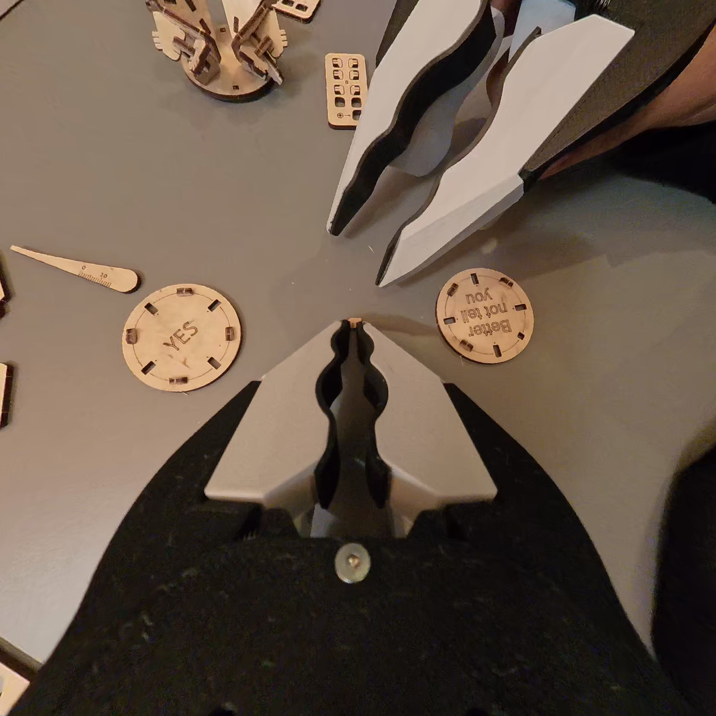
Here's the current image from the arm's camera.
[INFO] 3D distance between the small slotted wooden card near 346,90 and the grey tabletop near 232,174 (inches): 3.5
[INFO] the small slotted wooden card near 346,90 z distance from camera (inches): 7.1
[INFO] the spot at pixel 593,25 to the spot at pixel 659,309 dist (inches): 6.0
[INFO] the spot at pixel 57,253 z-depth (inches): 5.8
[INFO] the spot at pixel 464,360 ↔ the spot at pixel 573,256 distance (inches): 3.8
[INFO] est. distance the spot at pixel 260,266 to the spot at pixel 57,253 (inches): 3.8
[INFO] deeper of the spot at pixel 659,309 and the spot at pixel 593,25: spot at pixel 659,309
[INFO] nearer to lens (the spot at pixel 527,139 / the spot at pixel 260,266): spot at pixel 527,139
